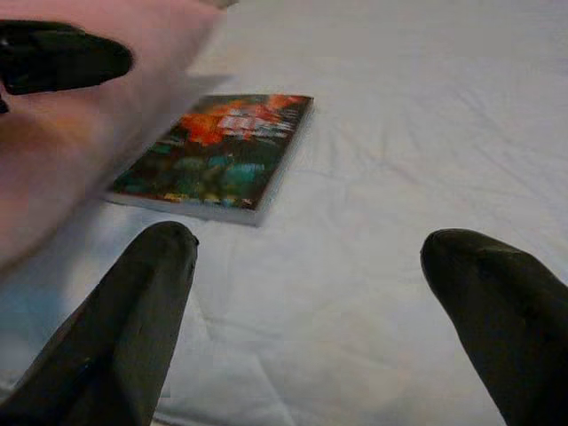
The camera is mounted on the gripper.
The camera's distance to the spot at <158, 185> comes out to 13in.
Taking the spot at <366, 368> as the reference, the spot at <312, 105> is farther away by 9in.
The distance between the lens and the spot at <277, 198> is 13in.
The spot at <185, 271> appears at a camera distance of 4in.
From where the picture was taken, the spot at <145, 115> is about 14in away.
